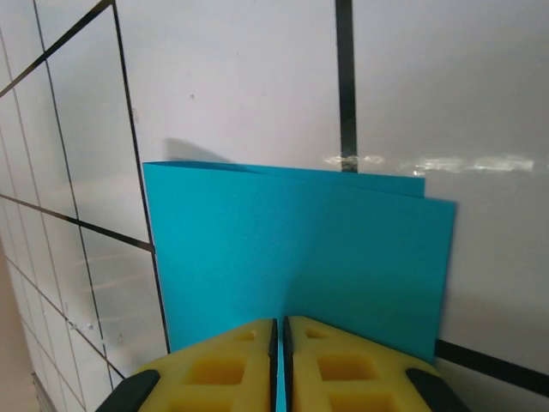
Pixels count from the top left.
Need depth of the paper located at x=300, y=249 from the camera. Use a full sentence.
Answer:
The distance from the camera to the paper located at x=300, y=249 is 8.3 centimetres.
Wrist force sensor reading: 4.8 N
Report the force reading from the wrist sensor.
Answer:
4.8 N
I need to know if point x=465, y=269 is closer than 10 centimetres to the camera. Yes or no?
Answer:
Yes
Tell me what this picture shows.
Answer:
A close-up view shows two yellow gripper fingers with dark tips at a folded blue-green sheet lying on a glossy white surface marked with black lines.
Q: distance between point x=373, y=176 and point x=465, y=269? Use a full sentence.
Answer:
The straight-line distance between point x=373, y=176 and point x=465, y=269 is 2.4 centimetres.
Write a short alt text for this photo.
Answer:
Yellow gripper fingers over a folded teal sheet on a white surface with dark grid lines.
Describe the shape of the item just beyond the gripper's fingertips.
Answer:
It is roughly rectangular, with two flat layers that look folded over each other.
